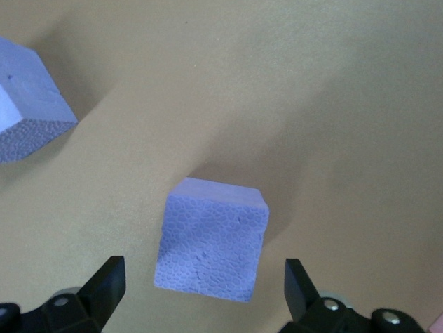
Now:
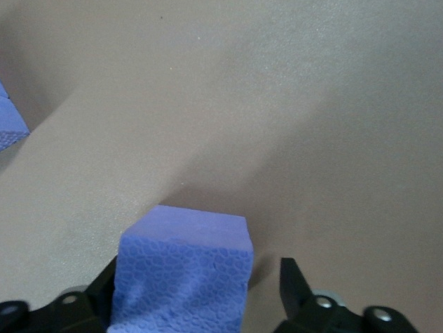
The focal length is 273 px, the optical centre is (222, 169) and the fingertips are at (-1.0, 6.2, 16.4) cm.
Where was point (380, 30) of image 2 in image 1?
[371, 29]
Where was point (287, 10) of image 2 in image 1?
[292, 14]
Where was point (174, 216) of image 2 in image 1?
[203, 185]
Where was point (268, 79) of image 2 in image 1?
[277, 73]
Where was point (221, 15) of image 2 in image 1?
[236, 19]
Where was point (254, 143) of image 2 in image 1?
[266, 127]
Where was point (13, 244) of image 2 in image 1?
[67, 216]
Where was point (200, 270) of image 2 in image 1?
[227, 222]
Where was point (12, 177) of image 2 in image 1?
[64, 160]
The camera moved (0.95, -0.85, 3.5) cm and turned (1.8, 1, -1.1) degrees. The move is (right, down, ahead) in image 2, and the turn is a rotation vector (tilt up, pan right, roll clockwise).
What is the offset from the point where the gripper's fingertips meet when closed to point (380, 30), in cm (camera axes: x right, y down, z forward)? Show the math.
Match in image 1: (371, 29)
Lens distortion: small
With the camera's turn undone = (371, 29) rotated by (-1.8, -1, 1.1) degrees = (365, 44)
Shift in x = 365 − 380 = -15 px
Pixels from centre = 365 − 222 = 143 px
Depth = (focal length × move right − pixels from centre × move ahead) / shift = (273 × 0.95 − 143 × 3.5) / (-15) = (259.35 − 500.5) / (-15) = -241.15 / (-15) = 16.1 cm
Right of the camera = (x − centre x) × depth / focal length = (380 − 222) × 16.1 / 273 = 9.3 cm
Down from the camera = (y − centre y) × depth / focal length = (30 − 169) × 16.1 / 273 = -8.2 cm
From the fingertips = (right, down, depth) − fingertips = (9.3, -8.2, 16.1) − (-1.0, 6.2, 16.4) = (10.3, -14.4, -0.3) cm
If I closed now, would that point be between the fingertips? no
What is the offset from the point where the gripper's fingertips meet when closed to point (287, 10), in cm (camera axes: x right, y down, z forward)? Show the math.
Match in image 1: (292, 14)
Lens distortion: small
With the camera's turn undone = (292, 14) rotated by (-1.8, -1, 1.1) degrees = (289, 27)
Shift in y = 27 − 10 = 17 px
Pixels from centre = 27 − 169 = -142 px
Depth = (focal length × move down − pixels from centre × move ahead) / shift = (273 × (-0.85) − (-142) × 3.5) / 17 = (-232.05 − (-497)) / 17 = 264.95 / 17 = 15.6 cm
Right of the camera = (x − centre x) × depth / focal length = (287 − 222) × 15.6 / 273 = 3.7 cm
Down from the camera = (y − centre y) × depth / focal length = (10 − 169) × 15.6 / 273 = -9.1 cm
From the fingertips = (right, down, depth) − fingertips = (3.7, -9.1, 15.6) − (-1.0, 6.2, 16.4) = (4.7, -15.3, -0.8) cm
If I closed now, would that point be between the fingertips? no
